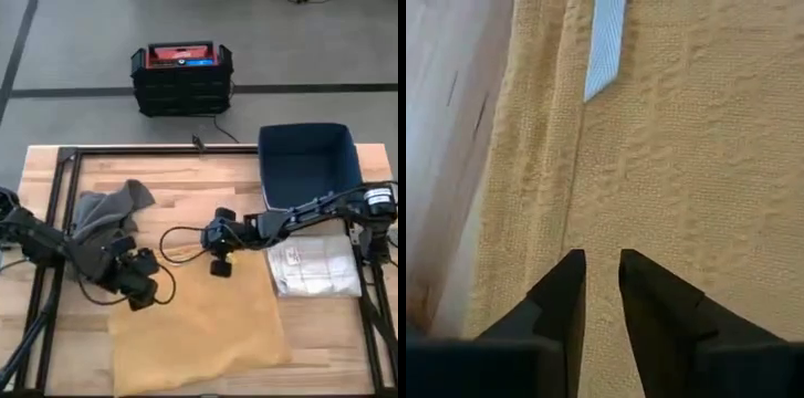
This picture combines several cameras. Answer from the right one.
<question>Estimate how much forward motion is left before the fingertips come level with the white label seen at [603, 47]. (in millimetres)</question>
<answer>Close to 81mm.</answer>
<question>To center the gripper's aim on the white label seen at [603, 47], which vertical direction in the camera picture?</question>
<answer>Up, in the camera frame.</answer>
